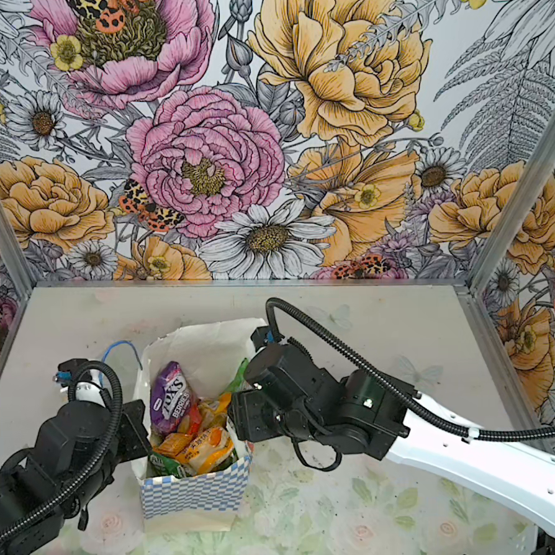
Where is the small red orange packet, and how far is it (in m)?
(195, 420), 0.829 m
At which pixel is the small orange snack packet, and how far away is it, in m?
(173, 446), 0.799 m
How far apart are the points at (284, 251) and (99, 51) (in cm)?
59.5
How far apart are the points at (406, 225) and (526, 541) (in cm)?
79.3
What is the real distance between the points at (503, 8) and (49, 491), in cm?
101.1
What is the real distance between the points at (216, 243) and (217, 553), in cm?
69.5
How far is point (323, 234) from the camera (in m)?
1.164
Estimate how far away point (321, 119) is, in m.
0.948
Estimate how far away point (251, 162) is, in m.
1.010
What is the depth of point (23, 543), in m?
0.437
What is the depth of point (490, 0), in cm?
79.4
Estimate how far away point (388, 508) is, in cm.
87.1
